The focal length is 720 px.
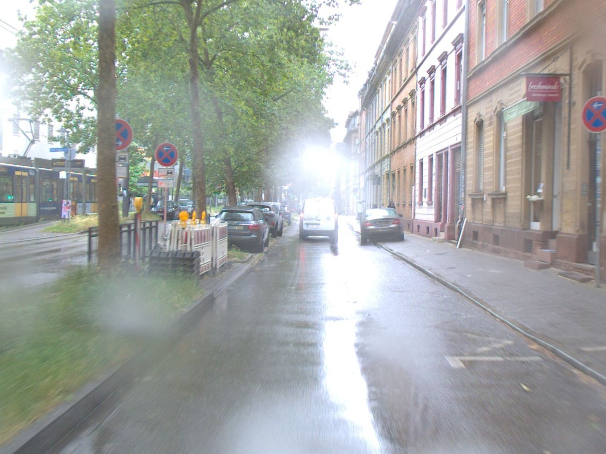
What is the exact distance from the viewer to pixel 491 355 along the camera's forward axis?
767 centimetres

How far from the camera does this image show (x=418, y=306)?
36.5 ft

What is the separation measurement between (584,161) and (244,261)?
31.2ft

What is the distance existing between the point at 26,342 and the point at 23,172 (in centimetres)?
3100

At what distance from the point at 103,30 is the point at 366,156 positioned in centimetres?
6129

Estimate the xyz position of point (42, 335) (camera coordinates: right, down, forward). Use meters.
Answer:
(-2.44, 0.97, 6.85)

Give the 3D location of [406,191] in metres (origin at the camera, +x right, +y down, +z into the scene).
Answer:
(5.85, -1.89, 40.33)

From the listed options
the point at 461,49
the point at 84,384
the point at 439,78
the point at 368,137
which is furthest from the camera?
the point at 368,137

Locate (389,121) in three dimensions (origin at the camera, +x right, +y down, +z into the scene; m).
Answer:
(6.04, -6.96, 49.69)

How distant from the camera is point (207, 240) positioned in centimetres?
1602

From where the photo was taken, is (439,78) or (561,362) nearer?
(561,362)

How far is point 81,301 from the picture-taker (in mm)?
9050

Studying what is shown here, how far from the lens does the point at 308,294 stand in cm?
1276

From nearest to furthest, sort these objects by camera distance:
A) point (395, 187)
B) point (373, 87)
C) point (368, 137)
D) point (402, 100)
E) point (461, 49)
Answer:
point (461, 49)
point (402, 100)
point (395, 187)
point (373, 87)
point (368, 137)

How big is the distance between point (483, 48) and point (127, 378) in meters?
19.0

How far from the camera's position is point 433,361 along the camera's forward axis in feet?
24.2

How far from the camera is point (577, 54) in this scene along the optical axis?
1417cm

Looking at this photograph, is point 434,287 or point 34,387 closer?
point 34,387

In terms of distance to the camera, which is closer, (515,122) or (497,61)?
(515,122)

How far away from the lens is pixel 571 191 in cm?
1449

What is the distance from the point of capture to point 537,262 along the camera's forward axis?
15.2m

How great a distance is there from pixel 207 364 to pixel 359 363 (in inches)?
59.6

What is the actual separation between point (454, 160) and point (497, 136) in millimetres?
6548
